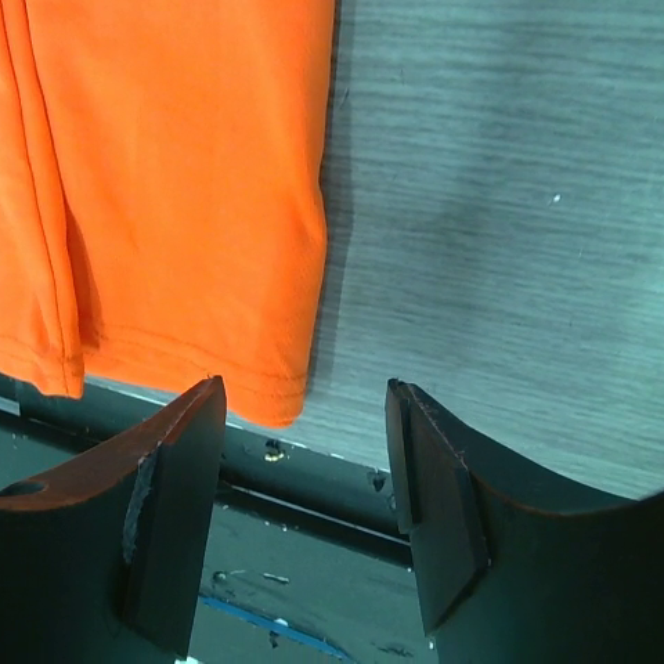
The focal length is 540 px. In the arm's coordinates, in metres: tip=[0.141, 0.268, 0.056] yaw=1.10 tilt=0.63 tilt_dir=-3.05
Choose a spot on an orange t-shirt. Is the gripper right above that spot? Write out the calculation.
Orange t-shirt: pixel (97, 169)
Spot straight below the gripper: (353, 342)
Offset right in the image ≈ -0.088 m
Offset up in the image ≈ 0.056 m
Image right, in the arm's axes = (cos(yaw), sin(yaw)) = (cos(1.10), sin(1.10)) = (0.454, 0.891)
Image up, in the arm's axes = (-sin(yaw), cos(yaw)) = (-0.891, 0.454)
Move = offset right · image right + offset up · image up = -0.088 · (0.454, 0.891) + 0.056 · (-0.891, 0.454) = (-0.090, -0.053) m
New position = tip + move = (0.141, 0.268) + (-0.090, -0.053) = (0.051, 0.215) m
Distance to move = √((-0.090)² + (-0.053)²) = 0.104 m
Lined up (within 0.02 m)? 0.104 ≥ 0.02, so no
